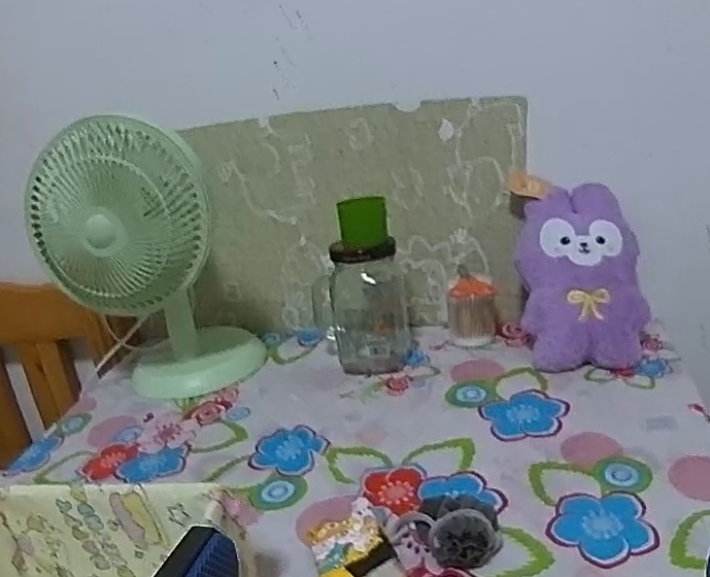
Please report the distance between the lens and the yellow patterned sock pack @ <352, 552>. -> 384 millimeters
which of the point at <19, 317> and the green desk fan @ <127, 265> does the camera see from farther away -> the point at <19, 317>
how far apart the purple plush rabbit @ <584, 279> and the small swab jar @ <470, 304> -> 134 millimeters
Find the real distance, not the image one, between the green desk fan @ <127, 265> and the yellow patterned sock pack @ <352, 552>. -> 383 millimeters
Guess how far the point at <207, 68> is from the lens. -> 774 millimeters
Estimate the real-world distance between the point at <698, 570> and the point at <207, 68>. -> 762 millimeters
